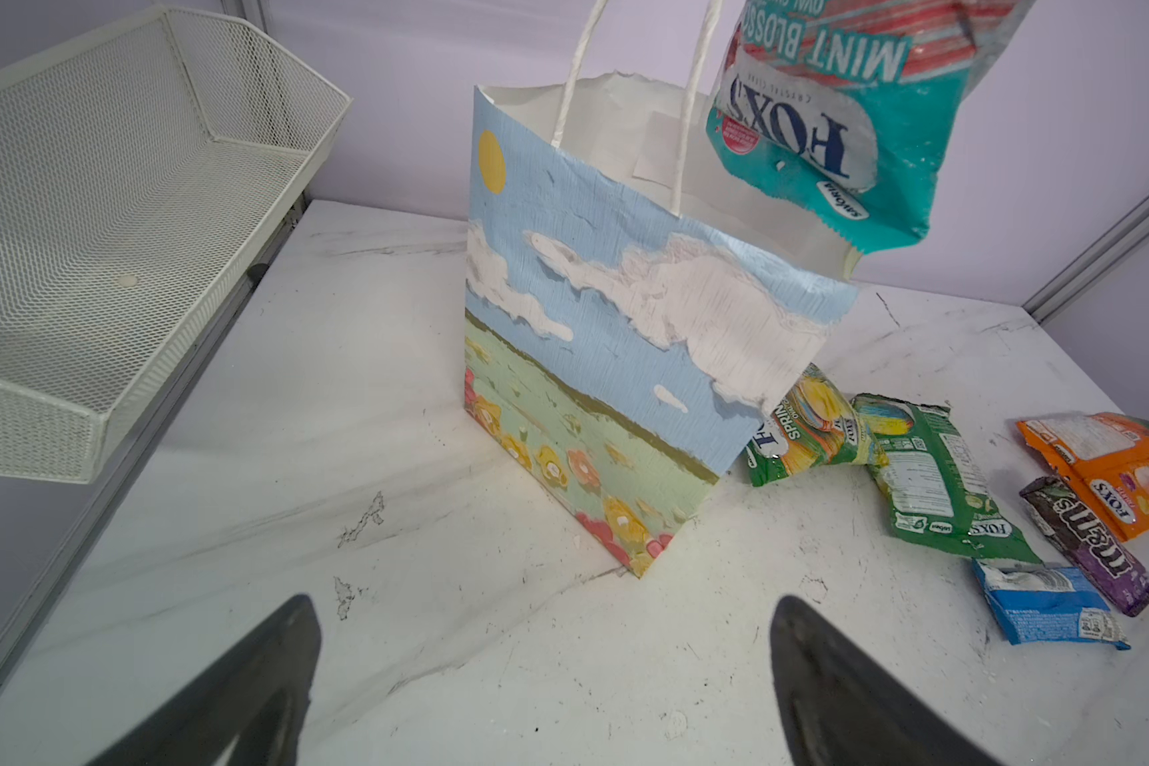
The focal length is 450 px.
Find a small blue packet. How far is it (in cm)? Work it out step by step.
Location: (1046, 604)
Edges: (1048, 640), (1053, 567)
Size in pixels = sqrt((1053 - 1048)^2 + (640 - 567)^2) = 73 px
Actual size ≈ 6.4 cm
Depth = focal length * actual size / size in pixels = 450 * 6.4 / 73 = 39.5 cm
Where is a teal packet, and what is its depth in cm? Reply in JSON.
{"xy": [860, 54], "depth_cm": 14.4}
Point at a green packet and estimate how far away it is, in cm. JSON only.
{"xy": [944, 510], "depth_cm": 41.6}
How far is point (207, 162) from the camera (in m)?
0.400
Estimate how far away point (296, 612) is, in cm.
8.7
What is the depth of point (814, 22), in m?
0.154
